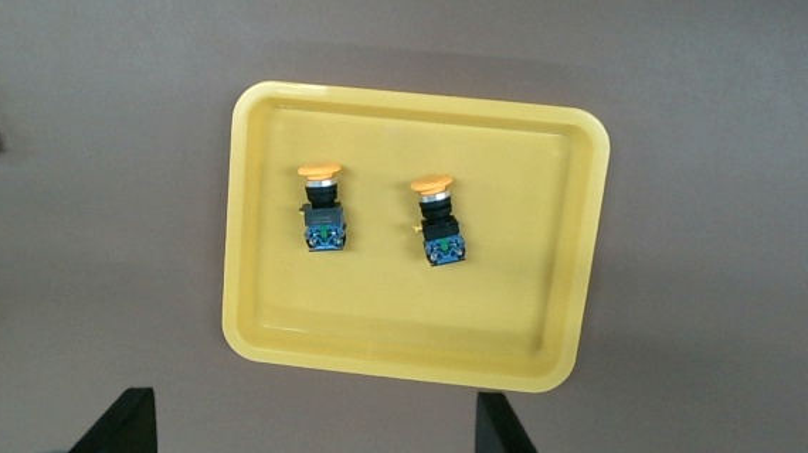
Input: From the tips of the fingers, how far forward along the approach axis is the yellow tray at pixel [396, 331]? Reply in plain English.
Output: The gripper's remaining advance to be level with the yellow tray at pixel [396, 331] is 367 mm.
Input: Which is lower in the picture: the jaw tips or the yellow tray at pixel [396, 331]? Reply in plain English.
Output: In the picture, the jaw tips appear lower than the yellow tray at pixel [396, 331].
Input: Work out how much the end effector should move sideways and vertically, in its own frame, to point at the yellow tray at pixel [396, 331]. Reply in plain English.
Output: To center the yellow tray at pixel [396, 331] on the tool axis, the gripper moves 52 mm to the right and 108 mm down.
